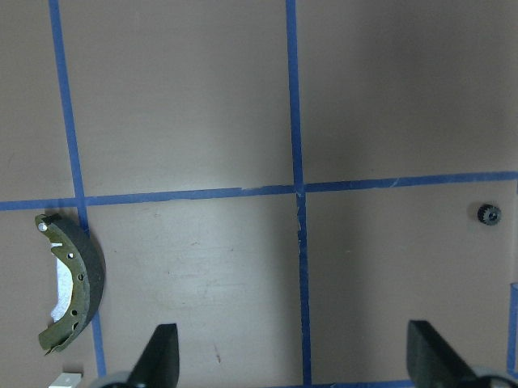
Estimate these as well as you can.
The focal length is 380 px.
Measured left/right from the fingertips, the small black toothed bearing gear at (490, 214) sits 0.236 metres right.
